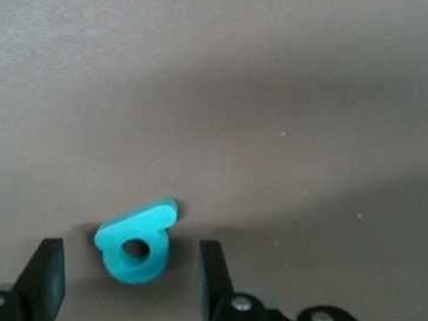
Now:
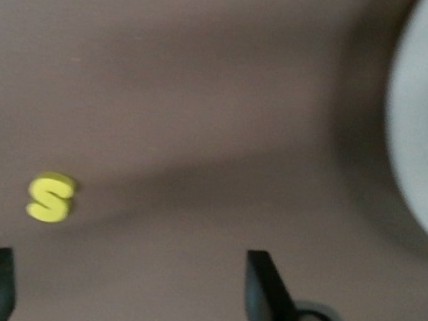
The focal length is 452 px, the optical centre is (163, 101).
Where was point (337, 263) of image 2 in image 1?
out of view
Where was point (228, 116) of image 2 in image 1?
out of view
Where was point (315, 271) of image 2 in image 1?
out of view
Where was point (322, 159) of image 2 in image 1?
out of view
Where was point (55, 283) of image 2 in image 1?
out of view
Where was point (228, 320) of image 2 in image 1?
out of view
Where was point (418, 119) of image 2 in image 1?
out of view
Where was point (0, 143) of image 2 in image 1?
out of view
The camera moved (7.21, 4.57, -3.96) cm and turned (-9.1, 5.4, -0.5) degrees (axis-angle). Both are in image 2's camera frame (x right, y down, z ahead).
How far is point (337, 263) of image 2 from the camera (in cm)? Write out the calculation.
Match in image 1: out of view, so can't triangulate
Depth ≈ 24.3 cm
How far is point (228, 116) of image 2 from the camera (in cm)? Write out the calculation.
Match in image 1: out of view, so can't triangulate
Depth ≈ 22.2 cm
